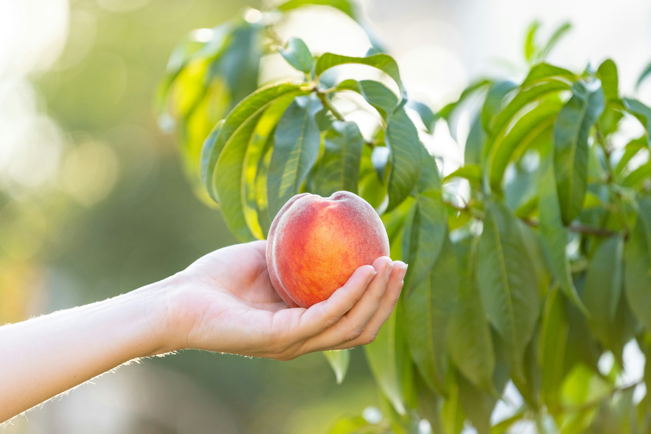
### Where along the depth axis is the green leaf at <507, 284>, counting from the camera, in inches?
18.4 in, roughly.

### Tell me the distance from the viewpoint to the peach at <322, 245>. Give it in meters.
It's 0.416 m away.

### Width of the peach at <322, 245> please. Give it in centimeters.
Around 7.2 cm, I'd say.

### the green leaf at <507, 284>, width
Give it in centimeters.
roughly 3.6 cm

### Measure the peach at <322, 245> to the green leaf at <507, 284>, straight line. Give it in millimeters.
Looks like 131 mm.

